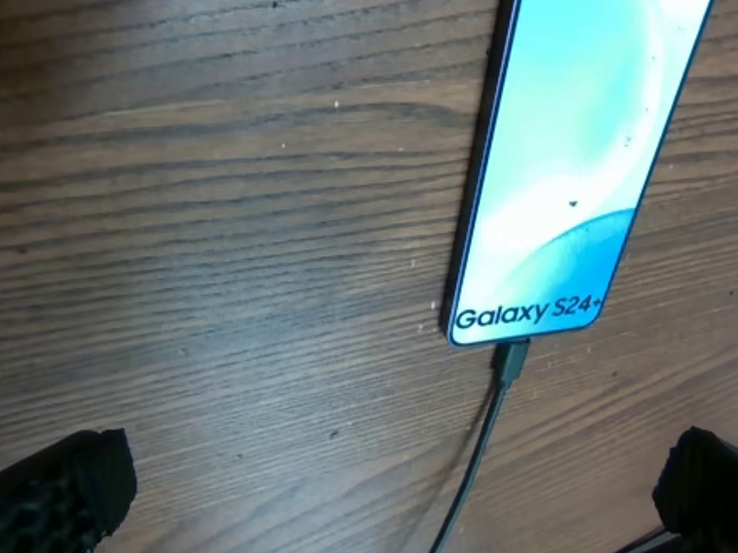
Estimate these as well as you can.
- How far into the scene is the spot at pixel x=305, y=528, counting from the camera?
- I'd estimate 25.2 cm.
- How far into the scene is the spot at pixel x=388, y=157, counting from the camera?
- I'd estimate 17.1 cm.
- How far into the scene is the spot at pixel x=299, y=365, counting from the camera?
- I'd estimate 20.2 cm.
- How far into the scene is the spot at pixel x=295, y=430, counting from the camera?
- I'd estimate 21.8 cm.
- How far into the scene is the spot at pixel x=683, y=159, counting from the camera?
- I'd estimate 21.8 cm.
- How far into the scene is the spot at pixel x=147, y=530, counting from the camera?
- I'd estimate 21.7 cm.
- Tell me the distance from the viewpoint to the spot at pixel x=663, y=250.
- Close to 24.2 cm.
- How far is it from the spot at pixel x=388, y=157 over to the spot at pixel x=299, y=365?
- That's roughly 8.3 cm.
